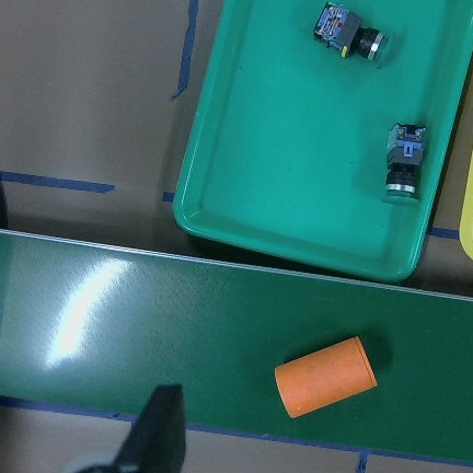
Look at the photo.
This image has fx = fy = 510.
### What is the forward (approach-axis) distance from the jaw tips to the buttons at (404, 161)? Give it in centimetres. Roughly is fine.
The buttons at (404, 161): 34 cm.

### The gripper needs to line up with the buttons at (404, 161); what side-to-side move does that take? Give it in centimetres. Roughly is fine.
9 cm to the right, more or less.

### Looking at this wrist-camera photo, should the end effector go up or down to be pointed right at the buttons at (404, 161)?
Shift up.

